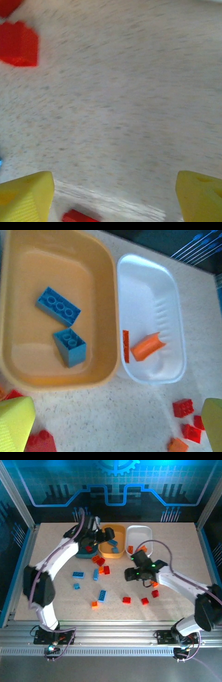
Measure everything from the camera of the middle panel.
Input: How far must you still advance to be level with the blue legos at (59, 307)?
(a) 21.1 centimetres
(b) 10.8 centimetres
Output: (a)
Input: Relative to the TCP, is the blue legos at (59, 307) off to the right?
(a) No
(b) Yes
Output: (a)
